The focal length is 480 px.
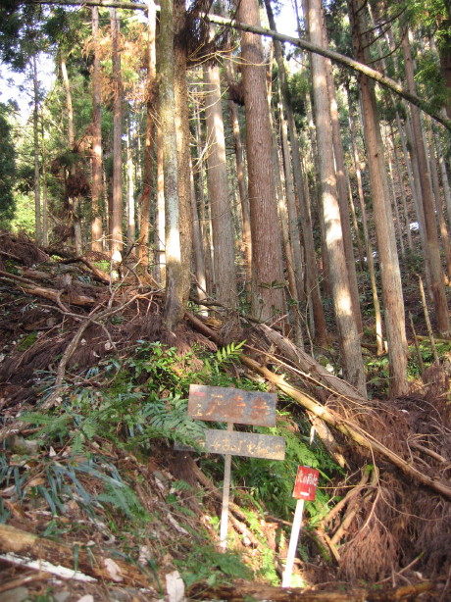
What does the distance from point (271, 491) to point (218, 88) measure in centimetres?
943

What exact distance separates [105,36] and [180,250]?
15263 millimetres

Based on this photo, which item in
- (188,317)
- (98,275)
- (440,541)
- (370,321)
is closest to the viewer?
(440,541)

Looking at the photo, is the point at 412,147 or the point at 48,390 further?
the point at 412,147

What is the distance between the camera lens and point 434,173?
25.0m

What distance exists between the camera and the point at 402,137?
88.8 feet

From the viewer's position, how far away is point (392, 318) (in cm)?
873

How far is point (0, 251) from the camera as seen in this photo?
326 inches

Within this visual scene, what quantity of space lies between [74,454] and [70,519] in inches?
22.8

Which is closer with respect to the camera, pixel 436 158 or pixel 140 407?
pixel 140 407

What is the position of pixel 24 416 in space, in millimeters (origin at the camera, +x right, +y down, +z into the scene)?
(-1779, 1017, 4199)

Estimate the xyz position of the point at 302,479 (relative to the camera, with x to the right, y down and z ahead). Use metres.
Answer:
(0.67, 1.55, 4.11)

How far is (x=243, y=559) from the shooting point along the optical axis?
4203 mm

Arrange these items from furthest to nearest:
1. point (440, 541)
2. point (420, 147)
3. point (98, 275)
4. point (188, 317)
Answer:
1. point (420, 147)
2. point (98, 275)
3. point (188, 317)
4. point (440, 541)

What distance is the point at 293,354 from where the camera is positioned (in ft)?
21.2

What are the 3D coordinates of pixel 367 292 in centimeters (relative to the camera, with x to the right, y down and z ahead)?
(735, -43, 2467)

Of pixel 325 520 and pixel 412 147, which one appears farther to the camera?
pixel 412 147

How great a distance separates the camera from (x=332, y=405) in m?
5.82

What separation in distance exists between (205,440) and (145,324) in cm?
220

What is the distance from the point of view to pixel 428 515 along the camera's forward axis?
4629mm

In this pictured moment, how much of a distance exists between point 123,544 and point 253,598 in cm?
104

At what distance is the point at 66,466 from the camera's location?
12.8 ft

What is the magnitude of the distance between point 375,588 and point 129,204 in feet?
75.8
